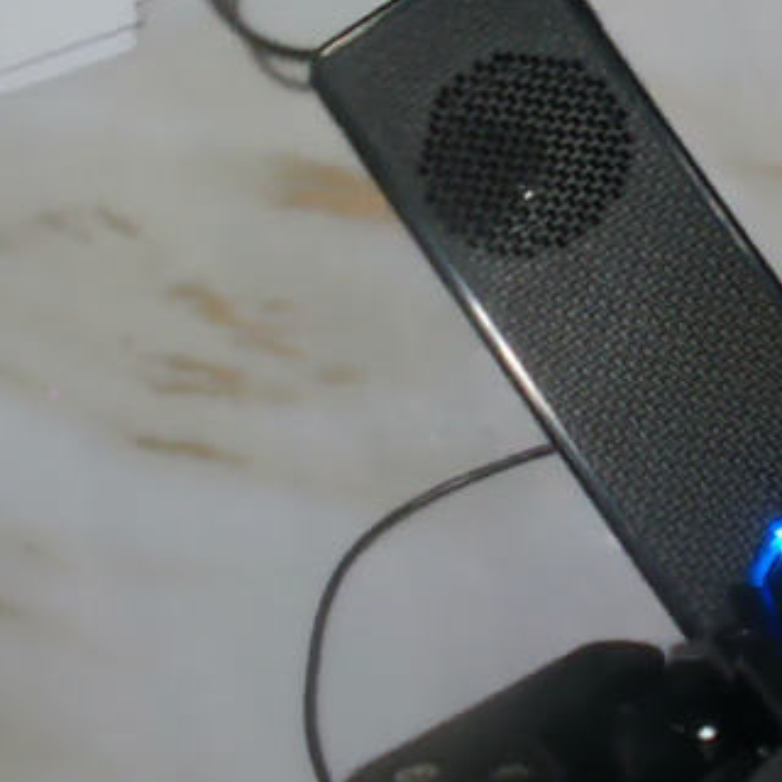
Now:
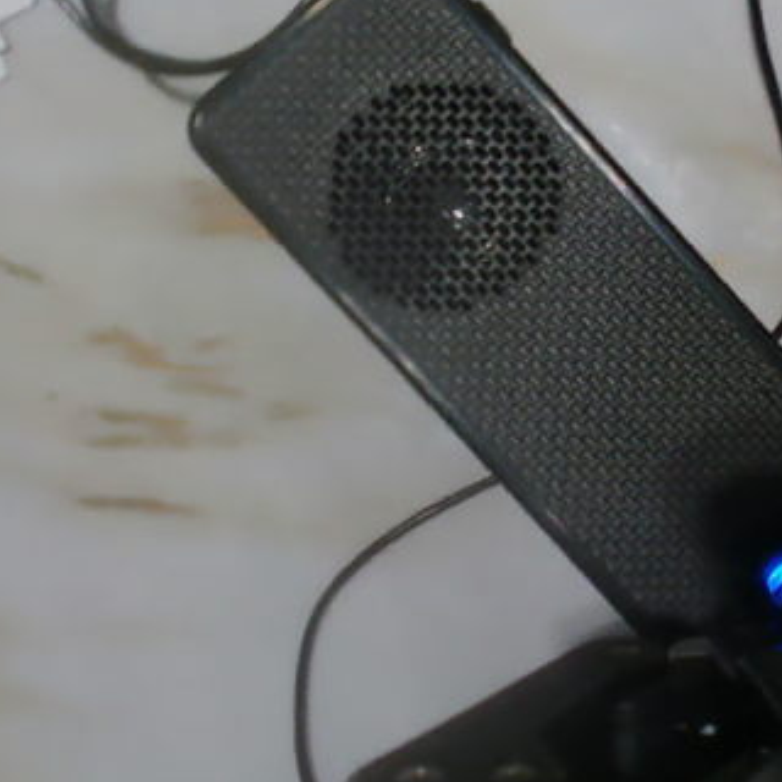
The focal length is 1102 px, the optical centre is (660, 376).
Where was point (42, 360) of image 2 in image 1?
[125, 305]
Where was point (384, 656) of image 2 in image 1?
[401, 613]
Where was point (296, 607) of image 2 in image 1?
[324, 557]
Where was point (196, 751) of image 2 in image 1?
[212, 686]
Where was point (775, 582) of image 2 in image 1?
[776, 552]
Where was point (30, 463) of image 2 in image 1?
[100, 397]
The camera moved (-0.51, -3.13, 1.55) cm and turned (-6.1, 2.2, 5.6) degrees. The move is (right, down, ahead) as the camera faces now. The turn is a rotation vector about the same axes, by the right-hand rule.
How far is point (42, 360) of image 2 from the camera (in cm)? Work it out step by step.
Match in image 1: (125, 305)
Lens distortion: small
With the camera's turn undone = (125, 305) rotated by (6.1, -2.2, -5.6) degrees = (56, 240)
Disparity in y = 240 - 360 = -120 px
Pixels from centre = 240 - 376 = -136 px
Depth = (focal length * move down - pixels from centre * move ahead) / disparity = (1102 * (-3.13) - (-136) * 1.55) / (-120) = (-3449.26 - (-210.8)) / (-120) = -3238.46 / (-120) = 27.0 cm
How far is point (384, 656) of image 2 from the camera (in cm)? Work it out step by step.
Match in image 1: (401, 613)
Lens distortion: small
With the camera's turn undone = (401, 613) rotated by (6.1, -2.2, -5.6) degrees = (380, 520)
Disparity in y = 520 - 656 = -136 px
Pixels from centre = 520 - 376 = 144 px
Depth = (focal length * move down - pixels from centre * move ahead) / disparity = (1102 * (-3.13) - 144 * 1.55) / (-136) = (-3449.26 - 223.2) / (-136) = -3672.46 / (-136) = 27.0 cm
